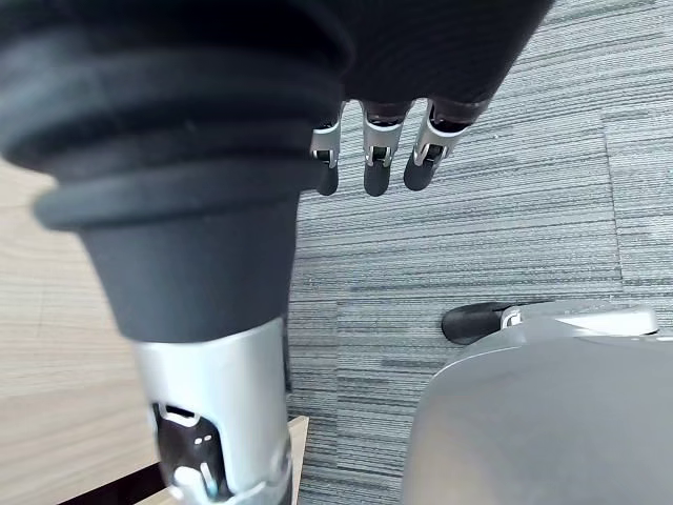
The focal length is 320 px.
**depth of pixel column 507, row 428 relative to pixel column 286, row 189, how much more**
8.7 cm

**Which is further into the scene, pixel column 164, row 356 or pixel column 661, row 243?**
Pixel column 661, row 243

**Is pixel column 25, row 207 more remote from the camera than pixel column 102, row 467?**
No

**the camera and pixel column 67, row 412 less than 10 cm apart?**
No

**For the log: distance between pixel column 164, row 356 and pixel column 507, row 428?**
15.3 cm

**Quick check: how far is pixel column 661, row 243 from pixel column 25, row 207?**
81.2 cm

